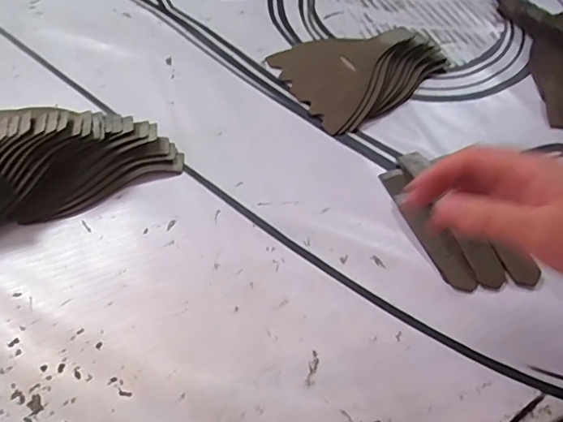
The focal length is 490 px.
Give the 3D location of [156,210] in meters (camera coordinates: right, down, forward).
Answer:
(-0.115, 0.000, 0.447)

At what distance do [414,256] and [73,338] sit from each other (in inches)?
11.64

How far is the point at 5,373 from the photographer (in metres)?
0.355

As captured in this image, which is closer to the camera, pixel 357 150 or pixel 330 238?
pixel 330 238

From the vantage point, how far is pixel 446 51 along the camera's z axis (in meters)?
0.638

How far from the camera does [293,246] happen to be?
437mm

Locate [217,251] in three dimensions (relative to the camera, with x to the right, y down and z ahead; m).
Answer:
(-0.057, 0.035, 0.428)

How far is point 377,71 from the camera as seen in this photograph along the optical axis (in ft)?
1.805

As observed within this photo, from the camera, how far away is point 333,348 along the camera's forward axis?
38.5 cm

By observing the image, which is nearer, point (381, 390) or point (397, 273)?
point (381, 390)

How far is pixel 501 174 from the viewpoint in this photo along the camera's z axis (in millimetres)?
286

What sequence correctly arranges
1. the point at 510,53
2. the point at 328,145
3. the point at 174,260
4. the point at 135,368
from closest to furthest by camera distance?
the point at 135,368, the point at 174,260, the point at 328,145, the point at 510,53

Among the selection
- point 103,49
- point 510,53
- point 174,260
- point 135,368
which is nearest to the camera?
point 135,368

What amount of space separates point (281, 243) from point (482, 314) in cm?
18.3

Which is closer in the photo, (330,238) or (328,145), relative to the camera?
(330,238)

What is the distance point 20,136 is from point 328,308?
0.298 metres

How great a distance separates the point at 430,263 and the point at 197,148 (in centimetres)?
25.4

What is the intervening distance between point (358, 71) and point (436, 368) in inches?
12.94

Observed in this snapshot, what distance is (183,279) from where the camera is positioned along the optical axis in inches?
16.16

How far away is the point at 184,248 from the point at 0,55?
34.8 cm

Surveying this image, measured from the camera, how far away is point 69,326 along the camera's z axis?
0.379m

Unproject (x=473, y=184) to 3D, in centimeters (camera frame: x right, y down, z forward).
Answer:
(12.2, -1.7, 31.0)

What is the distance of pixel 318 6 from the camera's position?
2.208ft
